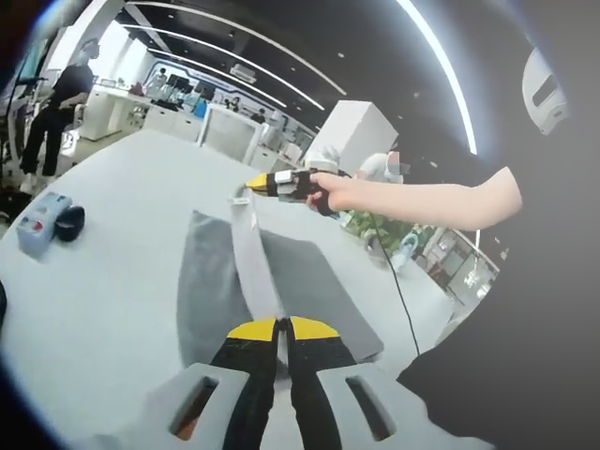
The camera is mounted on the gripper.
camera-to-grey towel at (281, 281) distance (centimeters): 34.8
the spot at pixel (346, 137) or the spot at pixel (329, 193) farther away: spot at pixel (346, 137)
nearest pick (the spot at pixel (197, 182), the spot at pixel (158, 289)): spot at pixel (158, 289)
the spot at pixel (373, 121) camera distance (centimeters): 305.7
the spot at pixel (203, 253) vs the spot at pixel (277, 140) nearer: spot at pixel (203, 253)
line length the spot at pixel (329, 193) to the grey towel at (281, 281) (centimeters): 18.9
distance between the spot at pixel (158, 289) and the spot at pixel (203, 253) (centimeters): 11.0
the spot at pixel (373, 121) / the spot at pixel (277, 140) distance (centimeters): 185.7
